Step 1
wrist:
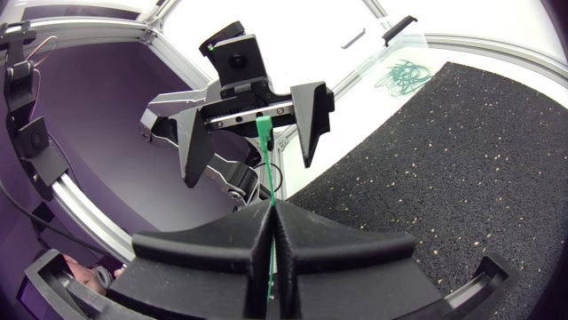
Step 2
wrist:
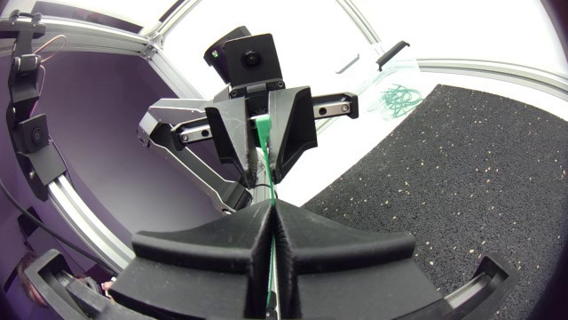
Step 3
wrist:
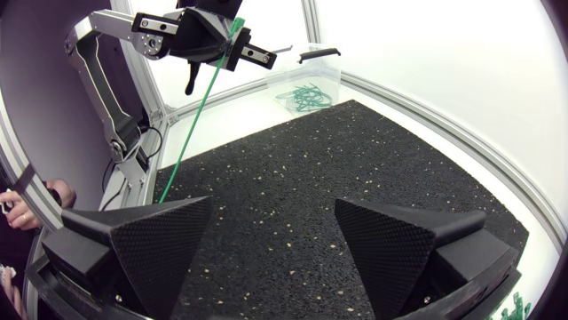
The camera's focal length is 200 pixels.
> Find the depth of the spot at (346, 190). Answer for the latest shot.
30.8cm
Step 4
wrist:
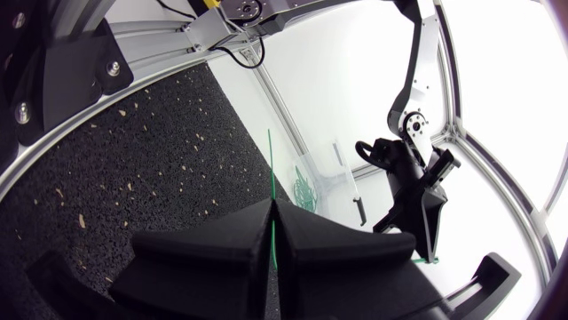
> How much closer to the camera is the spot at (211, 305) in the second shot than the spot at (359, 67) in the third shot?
61.7cm
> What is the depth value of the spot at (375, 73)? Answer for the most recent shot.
67.2cm
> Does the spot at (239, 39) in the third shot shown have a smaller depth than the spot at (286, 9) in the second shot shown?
Yes
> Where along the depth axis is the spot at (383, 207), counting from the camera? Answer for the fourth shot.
70.6cm
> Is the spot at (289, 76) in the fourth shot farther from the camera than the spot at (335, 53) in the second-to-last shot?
Yes
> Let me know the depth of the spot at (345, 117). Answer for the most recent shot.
78.3cm
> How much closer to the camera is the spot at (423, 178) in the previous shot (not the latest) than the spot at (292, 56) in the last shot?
39.6cm
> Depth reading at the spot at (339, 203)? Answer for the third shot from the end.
40.3cm
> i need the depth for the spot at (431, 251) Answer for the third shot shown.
3.6cm
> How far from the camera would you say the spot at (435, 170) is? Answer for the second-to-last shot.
28.7cm
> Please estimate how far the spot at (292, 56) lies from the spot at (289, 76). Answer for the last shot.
7.9cm
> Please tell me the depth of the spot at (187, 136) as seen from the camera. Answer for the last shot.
23.3cm
